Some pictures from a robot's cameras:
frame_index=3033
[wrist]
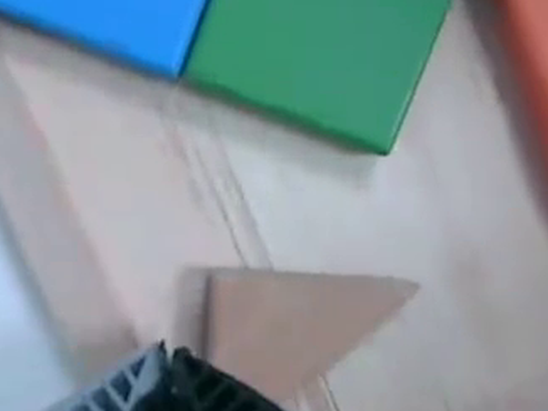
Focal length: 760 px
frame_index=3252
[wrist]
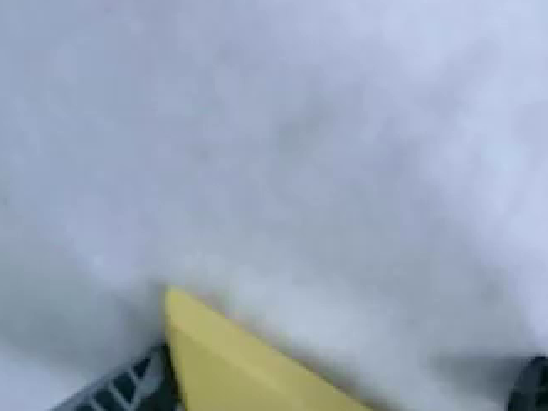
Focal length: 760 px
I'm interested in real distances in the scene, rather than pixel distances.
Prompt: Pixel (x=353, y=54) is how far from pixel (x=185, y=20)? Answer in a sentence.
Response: I get 0.020 m.

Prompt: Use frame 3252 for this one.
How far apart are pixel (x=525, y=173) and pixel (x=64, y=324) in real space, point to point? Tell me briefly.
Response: Approximately 0.067 m.

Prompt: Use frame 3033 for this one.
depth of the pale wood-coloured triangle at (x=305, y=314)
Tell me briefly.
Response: Maybe 0.134 m.

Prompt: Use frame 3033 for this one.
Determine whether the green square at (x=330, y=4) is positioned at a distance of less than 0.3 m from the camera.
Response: Yes.

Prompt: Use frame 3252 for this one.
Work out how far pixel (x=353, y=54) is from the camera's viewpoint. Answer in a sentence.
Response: I'd say 0.093 m.

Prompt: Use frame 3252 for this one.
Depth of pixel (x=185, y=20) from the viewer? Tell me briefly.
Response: Close to 0.089 m.

